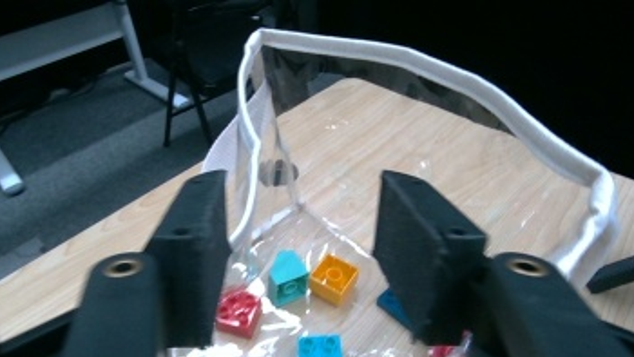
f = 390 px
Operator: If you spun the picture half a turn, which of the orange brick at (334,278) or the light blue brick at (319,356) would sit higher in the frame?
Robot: The light blue brick.
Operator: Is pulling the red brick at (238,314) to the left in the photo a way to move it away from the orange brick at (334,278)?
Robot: Yes.
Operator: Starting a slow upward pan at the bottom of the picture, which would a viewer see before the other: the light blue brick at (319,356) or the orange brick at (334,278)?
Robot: The light blue brick.
